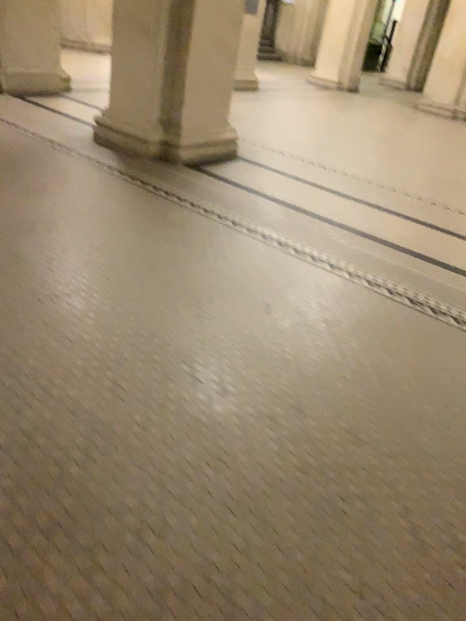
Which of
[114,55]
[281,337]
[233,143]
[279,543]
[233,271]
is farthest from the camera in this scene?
[233,143]

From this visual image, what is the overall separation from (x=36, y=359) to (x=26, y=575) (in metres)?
0.82

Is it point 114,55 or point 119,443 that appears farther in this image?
point 114,55

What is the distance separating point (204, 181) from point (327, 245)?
4.30ft

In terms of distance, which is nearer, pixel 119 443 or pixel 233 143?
pixel 119 443

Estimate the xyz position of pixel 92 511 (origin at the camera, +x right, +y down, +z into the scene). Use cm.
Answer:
(-37, 55, 136)

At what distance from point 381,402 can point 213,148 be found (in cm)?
336

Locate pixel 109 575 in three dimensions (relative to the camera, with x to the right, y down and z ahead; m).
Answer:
(-0.29, 0.64, 1.22)

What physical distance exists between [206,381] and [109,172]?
8.21 ft

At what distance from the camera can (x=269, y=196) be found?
4070 mm

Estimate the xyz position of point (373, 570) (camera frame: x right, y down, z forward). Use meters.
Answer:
(0.37, 0.69, 1.34)

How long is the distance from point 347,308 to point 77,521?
170 cm

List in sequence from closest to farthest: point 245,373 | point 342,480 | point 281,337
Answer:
point 342,480, point 245,373, point 281,337

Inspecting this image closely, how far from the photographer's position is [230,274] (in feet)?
8.86

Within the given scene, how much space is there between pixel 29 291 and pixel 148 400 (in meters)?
0.85

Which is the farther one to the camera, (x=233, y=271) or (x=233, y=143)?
(x=233, y=143)

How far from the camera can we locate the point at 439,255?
3424 mm

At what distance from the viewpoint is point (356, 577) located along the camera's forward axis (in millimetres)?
1317

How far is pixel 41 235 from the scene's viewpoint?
274 centimetres

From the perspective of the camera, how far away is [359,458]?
170cm

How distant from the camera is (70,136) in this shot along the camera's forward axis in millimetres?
4449

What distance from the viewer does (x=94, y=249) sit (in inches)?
106

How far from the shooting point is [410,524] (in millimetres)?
1494
